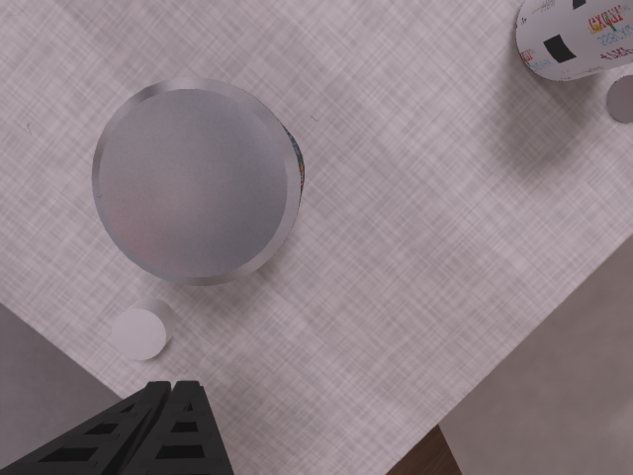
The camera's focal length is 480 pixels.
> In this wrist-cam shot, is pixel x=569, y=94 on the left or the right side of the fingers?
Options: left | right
right
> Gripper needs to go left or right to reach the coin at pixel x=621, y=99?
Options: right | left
right
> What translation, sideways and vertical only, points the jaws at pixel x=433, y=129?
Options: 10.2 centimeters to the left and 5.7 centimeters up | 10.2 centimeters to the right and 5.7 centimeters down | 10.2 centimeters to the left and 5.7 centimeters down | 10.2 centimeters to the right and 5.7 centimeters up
10.2 centimeters to the right and 5.7 centimeters up
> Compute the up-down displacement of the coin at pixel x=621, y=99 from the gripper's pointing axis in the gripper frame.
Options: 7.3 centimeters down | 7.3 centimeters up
7.3 centimeters up
